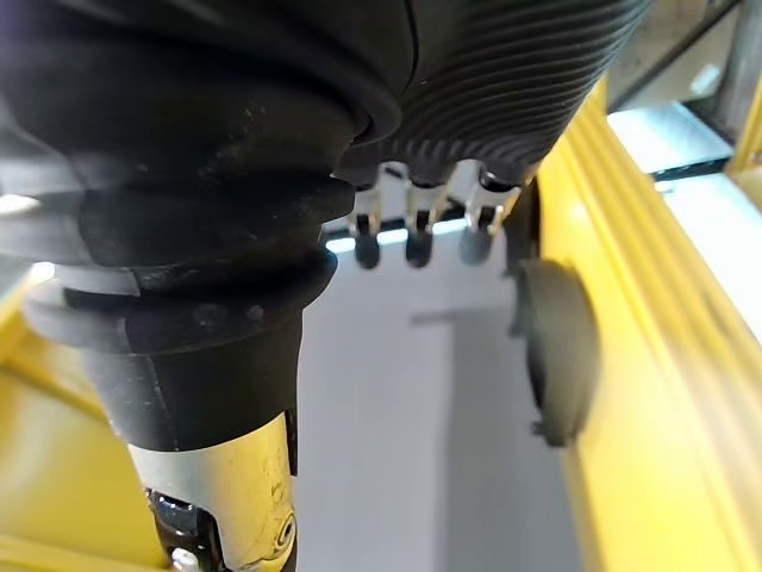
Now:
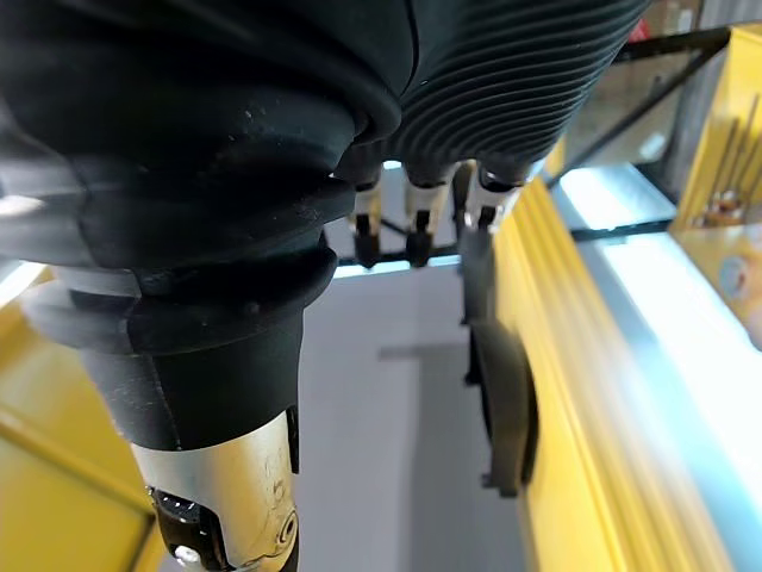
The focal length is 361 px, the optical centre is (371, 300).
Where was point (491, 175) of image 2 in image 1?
on the gripper
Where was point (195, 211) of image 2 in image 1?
on the gripper
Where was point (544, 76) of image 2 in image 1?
on the gripper
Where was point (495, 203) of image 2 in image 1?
on the gripper
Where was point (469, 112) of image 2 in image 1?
on the gripper
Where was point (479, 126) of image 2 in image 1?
on the gripper
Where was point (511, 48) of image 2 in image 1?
on the gripper
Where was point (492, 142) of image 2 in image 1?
on the gripper
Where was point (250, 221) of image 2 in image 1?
on the gripper
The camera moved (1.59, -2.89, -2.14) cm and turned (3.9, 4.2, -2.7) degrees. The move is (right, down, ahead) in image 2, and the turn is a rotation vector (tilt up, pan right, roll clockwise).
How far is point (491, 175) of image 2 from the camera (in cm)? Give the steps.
Match in image 1: it moves with the camera, so can't triangulate
Depth by eye ≈ 12.6 cm
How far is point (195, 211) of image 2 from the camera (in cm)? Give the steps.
Match in image 1: it moves with the camera, so can't triangulate
Depth by eye ≈ 5.0 cm
